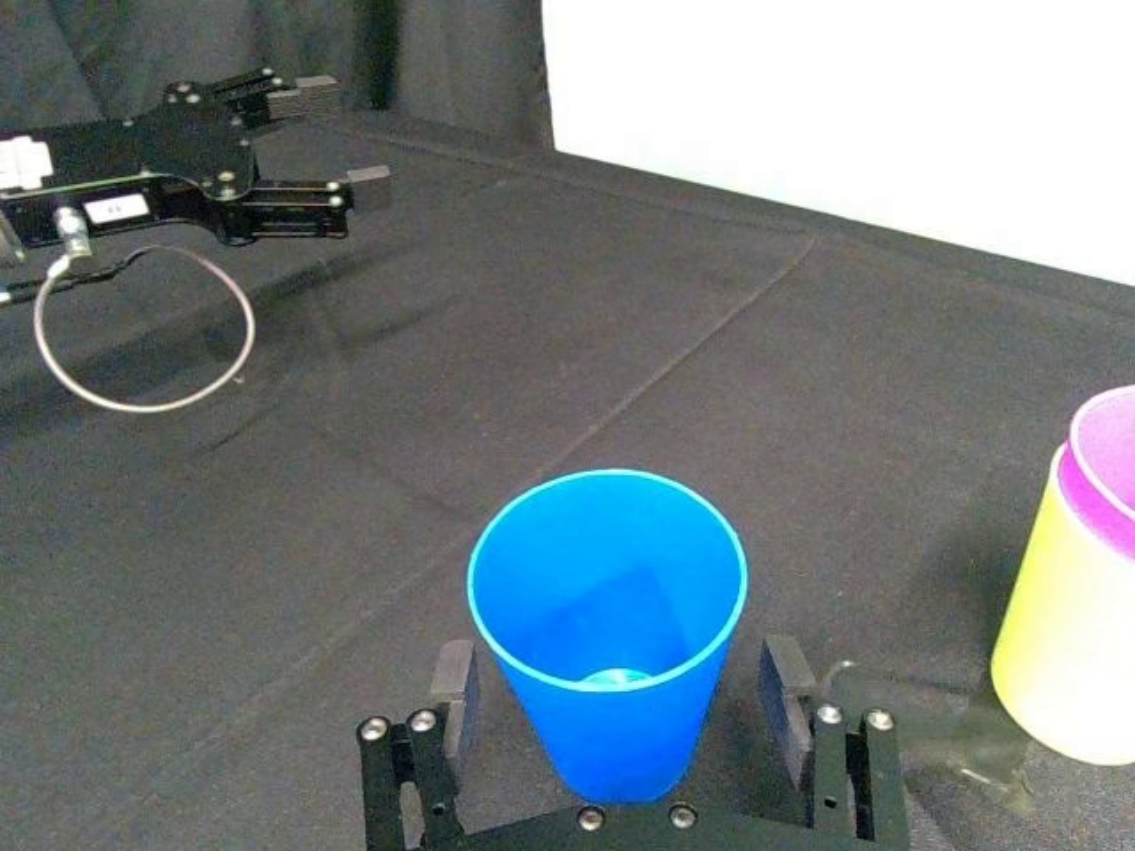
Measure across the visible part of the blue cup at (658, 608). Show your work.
True size ≈ 6.2 cm
Edge pixels: (512, 689), (745, 561)
Size in the image = √((745 - 512)² + (689 - 561)²) = 266 px
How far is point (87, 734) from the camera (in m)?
0.230
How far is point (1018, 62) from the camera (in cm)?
57.7
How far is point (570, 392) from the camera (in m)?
0.350
